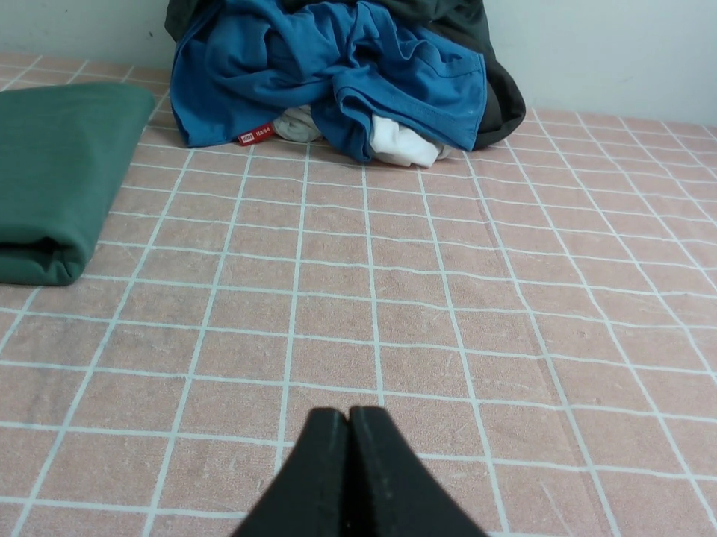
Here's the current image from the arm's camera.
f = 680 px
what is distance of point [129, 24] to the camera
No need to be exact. about 28 in
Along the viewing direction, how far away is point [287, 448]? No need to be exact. about 12 in
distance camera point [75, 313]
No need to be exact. about 15 in
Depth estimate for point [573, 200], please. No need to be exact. about 23 in
